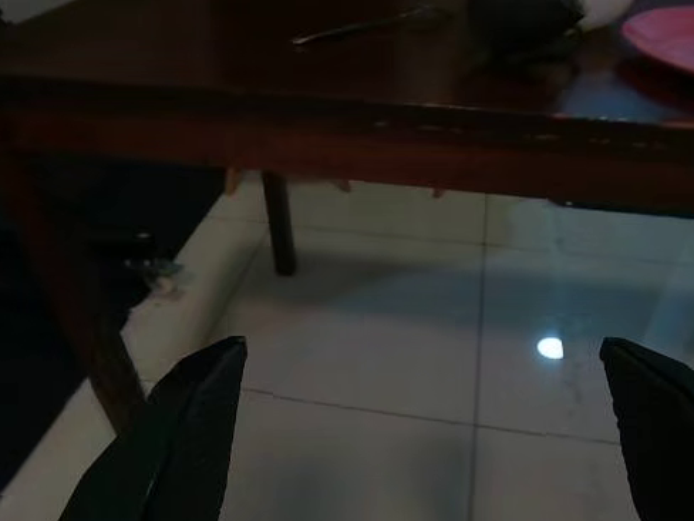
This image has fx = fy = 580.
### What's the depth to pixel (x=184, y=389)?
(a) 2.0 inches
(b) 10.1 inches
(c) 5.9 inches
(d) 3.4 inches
d

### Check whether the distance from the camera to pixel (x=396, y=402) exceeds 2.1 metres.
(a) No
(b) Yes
a

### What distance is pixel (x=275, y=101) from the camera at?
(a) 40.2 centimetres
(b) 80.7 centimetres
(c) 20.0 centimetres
a

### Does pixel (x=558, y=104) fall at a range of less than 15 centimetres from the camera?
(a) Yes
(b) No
b

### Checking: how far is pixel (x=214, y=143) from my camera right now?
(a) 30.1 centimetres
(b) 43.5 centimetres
b

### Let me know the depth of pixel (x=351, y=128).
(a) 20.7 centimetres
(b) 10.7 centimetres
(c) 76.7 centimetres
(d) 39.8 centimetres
d

